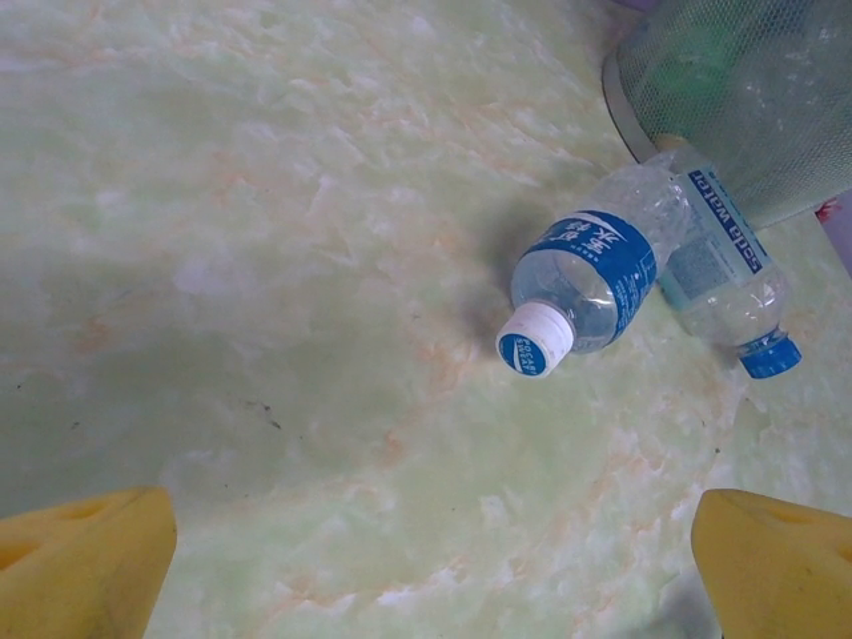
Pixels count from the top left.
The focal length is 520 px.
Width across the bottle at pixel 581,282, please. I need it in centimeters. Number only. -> 5.9
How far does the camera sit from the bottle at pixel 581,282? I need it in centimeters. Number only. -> 24.4
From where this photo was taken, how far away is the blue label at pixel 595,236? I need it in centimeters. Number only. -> 25.3
